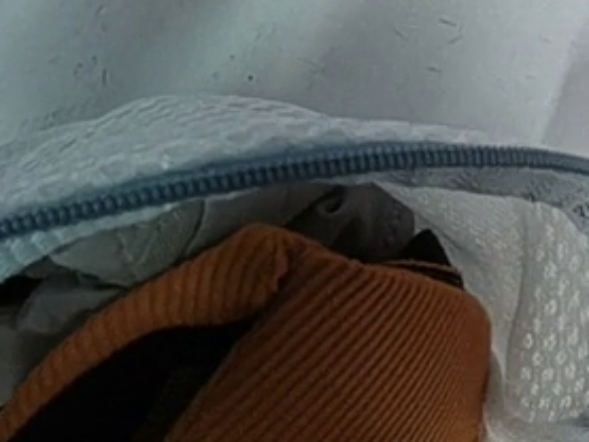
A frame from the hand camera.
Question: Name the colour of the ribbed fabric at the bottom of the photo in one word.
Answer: Orange

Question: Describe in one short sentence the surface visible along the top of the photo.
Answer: It is a pale, whitish-grey surface with small dark specks and scratch-like marks.

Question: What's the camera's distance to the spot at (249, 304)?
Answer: 0.096 meters.

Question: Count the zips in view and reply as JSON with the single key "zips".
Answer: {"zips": 1}

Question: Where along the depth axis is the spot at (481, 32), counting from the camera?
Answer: 0.240 meters.

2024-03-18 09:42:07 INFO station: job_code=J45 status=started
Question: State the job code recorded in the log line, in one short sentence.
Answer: The job code is J45.

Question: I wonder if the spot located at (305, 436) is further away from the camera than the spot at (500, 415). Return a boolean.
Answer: False

